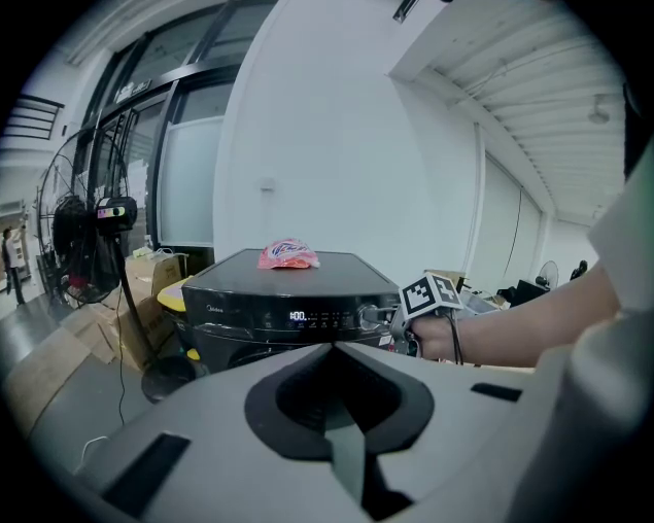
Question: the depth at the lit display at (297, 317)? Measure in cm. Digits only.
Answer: 34.3

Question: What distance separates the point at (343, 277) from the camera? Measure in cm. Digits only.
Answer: 47.5

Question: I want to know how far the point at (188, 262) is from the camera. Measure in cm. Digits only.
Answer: 109.2

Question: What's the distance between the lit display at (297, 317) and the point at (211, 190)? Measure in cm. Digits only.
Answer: 145.9

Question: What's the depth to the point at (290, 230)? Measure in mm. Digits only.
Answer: 1039

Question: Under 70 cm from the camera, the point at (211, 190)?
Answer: no

